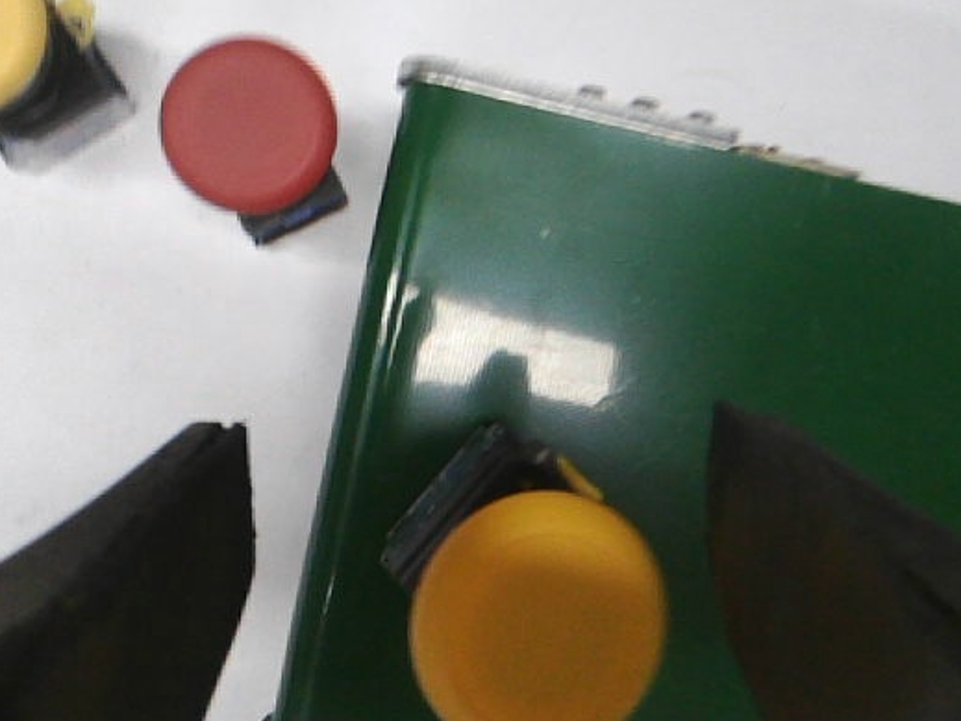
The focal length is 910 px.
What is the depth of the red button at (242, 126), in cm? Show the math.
True span ≈ 3.7 cm
Opposite edges: (160, 126), (336, 126)
Apparent span = 336 - 160 = 176 px
Distance from the camera = focal length · true span / apparent span = 910 · 3.7 / 176 = 19.1 cm
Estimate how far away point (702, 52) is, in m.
0.288
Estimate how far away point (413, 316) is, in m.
0.207
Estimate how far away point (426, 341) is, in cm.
20.7
